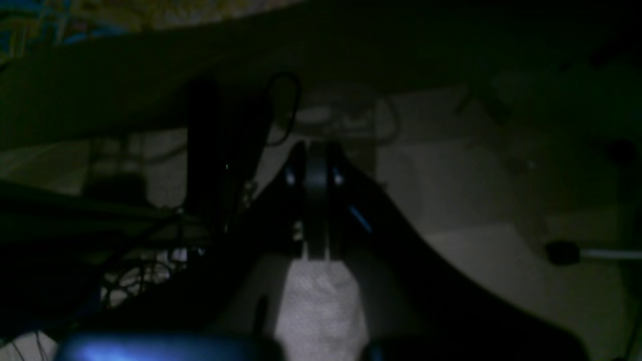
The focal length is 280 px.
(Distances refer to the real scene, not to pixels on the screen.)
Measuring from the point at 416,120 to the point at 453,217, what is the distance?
0.099 meters

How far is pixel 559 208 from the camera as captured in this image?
0.849 feet

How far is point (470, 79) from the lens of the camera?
0.894 feet

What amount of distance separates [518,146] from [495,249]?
0.339 ft

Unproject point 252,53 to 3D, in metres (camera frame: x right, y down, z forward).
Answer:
(-0.069, -0.127, 0.275)

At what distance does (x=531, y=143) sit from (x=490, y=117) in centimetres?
4.6

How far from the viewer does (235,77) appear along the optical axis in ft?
0.903

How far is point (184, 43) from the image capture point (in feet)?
0.887

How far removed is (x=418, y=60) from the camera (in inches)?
10.84

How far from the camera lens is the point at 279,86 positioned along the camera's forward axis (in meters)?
0.278

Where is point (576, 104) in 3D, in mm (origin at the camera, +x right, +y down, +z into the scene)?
(250, -75, 266)

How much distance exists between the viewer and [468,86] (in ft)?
0.894

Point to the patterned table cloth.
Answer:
(101, 15)

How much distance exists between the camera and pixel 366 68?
0.278 meters

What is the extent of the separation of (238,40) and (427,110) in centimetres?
20.0
